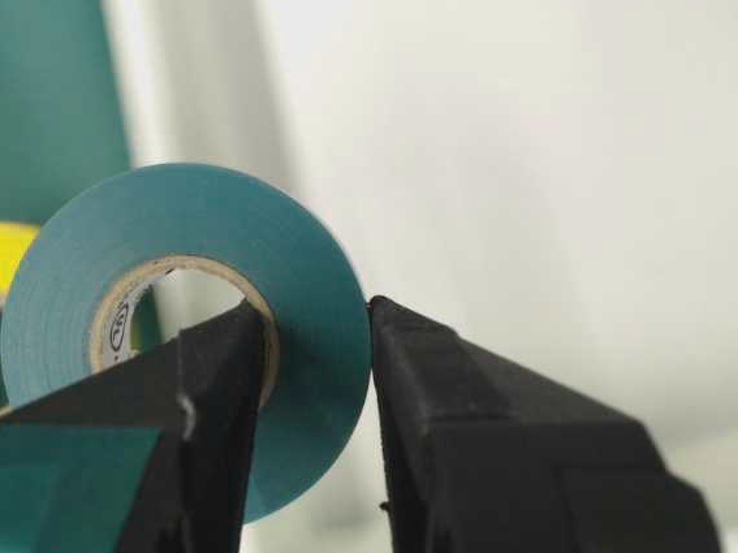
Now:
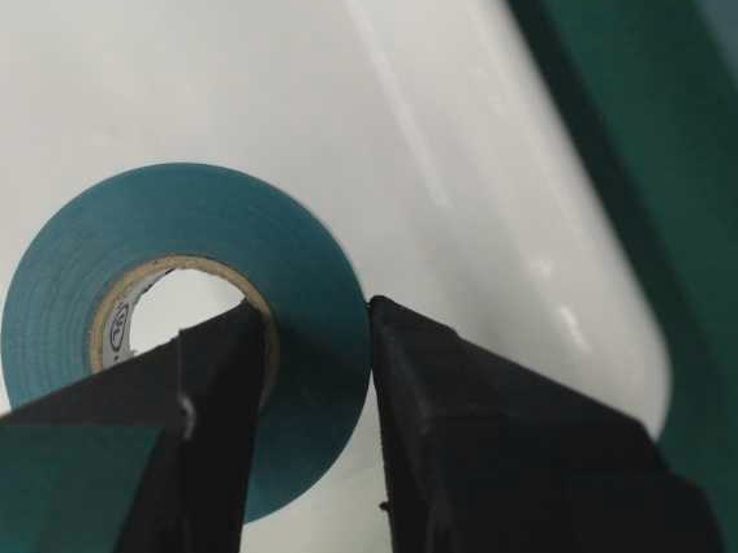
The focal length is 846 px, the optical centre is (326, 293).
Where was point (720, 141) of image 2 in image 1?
out of view
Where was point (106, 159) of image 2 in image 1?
[514, 93]
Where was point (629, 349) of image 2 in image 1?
out of view
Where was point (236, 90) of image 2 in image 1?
[644, 46]
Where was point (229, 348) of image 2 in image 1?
on the gripper
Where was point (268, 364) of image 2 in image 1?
moved
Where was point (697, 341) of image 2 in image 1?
out of view
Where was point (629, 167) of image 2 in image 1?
out of view
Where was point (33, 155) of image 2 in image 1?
[448, 79]
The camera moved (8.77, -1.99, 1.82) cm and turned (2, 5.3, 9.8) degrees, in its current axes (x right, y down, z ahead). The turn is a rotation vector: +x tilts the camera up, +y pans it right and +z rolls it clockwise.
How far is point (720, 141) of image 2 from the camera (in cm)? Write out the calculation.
In image 1: out of view, so can't triangulate
Depth ≈ 26.6 cm
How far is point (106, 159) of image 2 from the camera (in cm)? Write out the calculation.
In image 1: (514, 93)
Lens distortion: small
Without the rotation = (514, 93) rotated by (-2, -5.3, -9.8) degrees = (399, 105)
Parallax in x = 399 - 106 = 293 px
Pixels from centre = 399 - 326 = 73 px
Depth = (focal length × move right - pixels from centre × move ahead) / parallax = (846 × 8.77 - 73 × 1.82) / 293 = (7419.42 - 132.86) / 293 = 7286.56 / 293 = 24.9 cm
